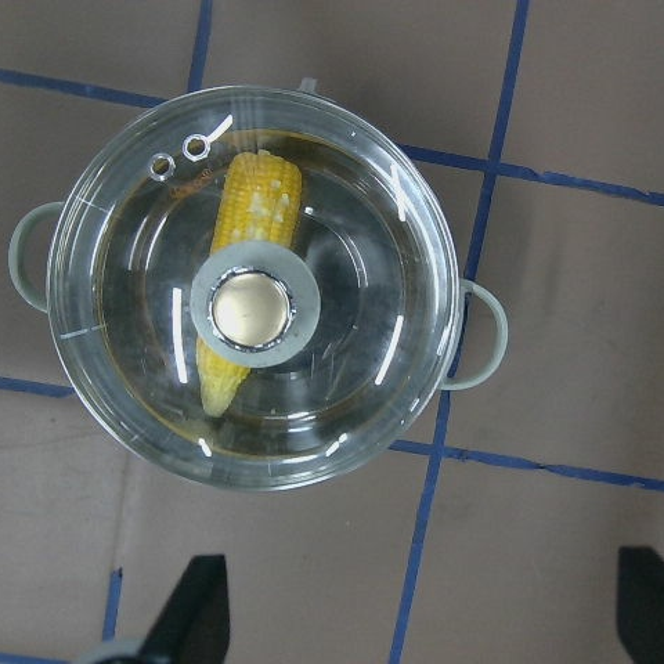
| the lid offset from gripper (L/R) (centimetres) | left 7.1 |
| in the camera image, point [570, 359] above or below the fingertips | above |
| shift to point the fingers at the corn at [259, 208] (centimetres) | left 8.6; up 10.9 |
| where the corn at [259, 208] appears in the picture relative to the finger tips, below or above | above |
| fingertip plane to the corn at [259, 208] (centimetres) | 27.4 |
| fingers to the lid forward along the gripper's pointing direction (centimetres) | 17.2 |
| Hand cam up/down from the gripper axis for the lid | up |
